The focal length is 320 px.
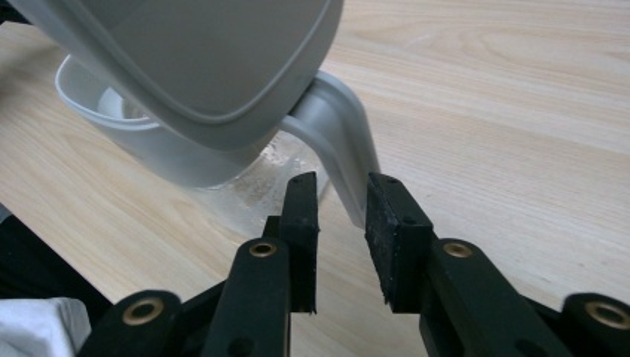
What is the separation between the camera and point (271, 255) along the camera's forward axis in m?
0.068

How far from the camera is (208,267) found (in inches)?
7.10

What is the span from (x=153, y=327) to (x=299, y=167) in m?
0.152

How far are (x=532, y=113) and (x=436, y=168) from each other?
0.065 meters

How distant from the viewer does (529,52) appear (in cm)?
20.3

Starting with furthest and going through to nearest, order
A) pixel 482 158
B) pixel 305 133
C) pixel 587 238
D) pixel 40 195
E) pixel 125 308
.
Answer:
pixel 40 195
pixel 482 158
pixel 587 238
pixel 305 133
pixel 125 308

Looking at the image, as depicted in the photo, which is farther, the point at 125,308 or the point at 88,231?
the point at 88,231

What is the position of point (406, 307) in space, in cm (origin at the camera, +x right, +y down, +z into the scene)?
(2.2, 3.1, 7.8)

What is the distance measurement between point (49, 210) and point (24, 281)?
0.427 ft

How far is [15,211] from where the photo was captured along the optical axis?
24.4 cm

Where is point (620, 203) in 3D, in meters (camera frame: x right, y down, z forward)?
(0.142, 0.011, 0.149)

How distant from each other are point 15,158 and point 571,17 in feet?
1.443

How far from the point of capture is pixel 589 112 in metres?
0.174

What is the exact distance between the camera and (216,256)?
18.3 centimetres

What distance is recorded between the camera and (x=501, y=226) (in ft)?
0.510

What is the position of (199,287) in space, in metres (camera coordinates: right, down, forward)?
(-0.062, 0.059, 0.175)

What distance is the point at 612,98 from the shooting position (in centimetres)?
17.5

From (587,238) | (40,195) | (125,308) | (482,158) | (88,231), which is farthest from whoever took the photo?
(40,195)

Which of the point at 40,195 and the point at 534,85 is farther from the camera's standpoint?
the point at 40,195

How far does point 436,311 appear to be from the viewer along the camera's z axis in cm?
6.8

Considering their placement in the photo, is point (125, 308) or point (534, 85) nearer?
point (125, 308)

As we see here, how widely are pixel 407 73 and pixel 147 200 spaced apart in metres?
0.195

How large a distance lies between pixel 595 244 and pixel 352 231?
0.356 ft
